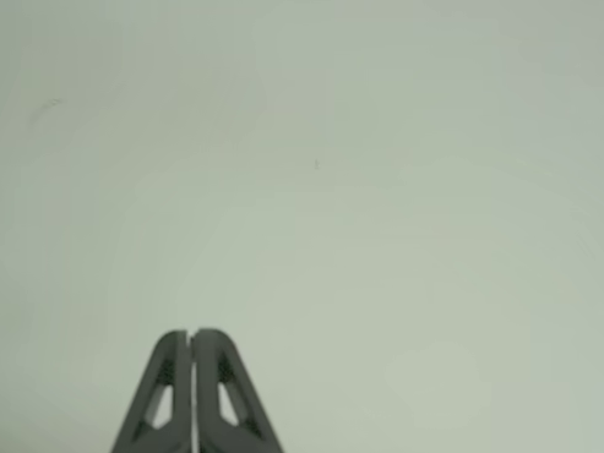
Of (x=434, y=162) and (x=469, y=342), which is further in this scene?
(x=469, y=342)

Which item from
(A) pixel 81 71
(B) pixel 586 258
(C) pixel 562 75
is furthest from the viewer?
(B) pixel 586 258

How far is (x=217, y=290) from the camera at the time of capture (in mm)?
621

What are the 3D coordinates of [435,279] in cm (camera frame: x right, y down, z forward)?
(13.6, 5.7, 65.8)

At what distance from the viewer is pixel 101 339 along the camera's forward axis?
0.625 m

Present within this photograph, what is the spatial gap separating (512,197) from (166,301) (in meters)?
0.355

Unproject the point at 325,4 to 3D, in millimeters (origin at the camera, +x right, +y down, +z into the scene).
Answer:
(16, -179, 523)

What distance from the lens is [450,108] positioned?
58.1 centimetres

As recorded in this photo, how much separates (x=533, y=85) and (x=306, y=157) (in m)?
0.202

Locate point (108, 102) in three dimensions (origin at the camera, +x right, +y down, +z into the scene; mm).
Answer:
(-169, -111, 521)

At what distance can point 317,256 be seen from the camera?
62.4cm

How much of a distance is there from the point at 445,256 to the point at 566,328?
0.177m

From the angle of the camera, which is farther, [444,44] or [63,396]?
[63,396]

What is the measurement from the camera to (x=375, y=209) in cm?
61.3

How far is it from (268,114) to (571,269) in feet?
1.181

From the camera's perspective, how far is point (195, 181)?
0.567m

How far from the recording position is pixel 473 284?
668 mm

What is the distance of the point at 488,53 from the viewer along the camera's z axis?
1.856 ft

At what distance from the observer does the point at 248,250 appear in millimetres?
608

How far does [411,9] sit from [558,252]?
11.63 inches

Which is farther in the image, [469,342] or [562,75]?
[469,342]

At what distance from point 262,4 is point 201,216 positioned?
0.635 ft

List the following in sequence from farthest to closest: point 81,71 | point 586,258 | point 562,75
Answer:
point 586,258 → point 562,75 → point 81,71
